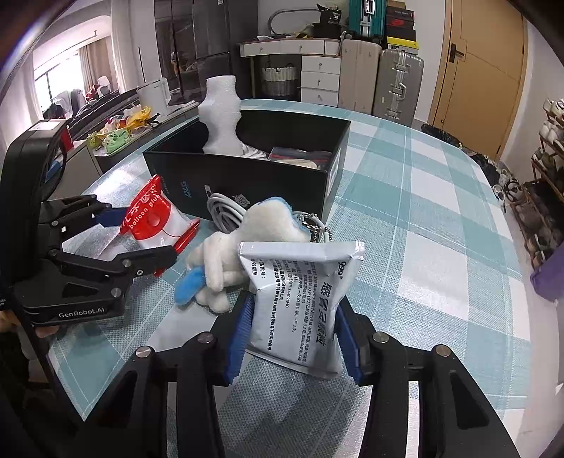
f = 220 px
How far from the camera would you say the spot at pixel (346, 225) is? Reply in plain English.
Close to 19.7 centimeters.
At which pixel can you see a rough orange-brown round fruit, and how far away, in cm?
No rough orange-brown round fruit in view, so I can't say.
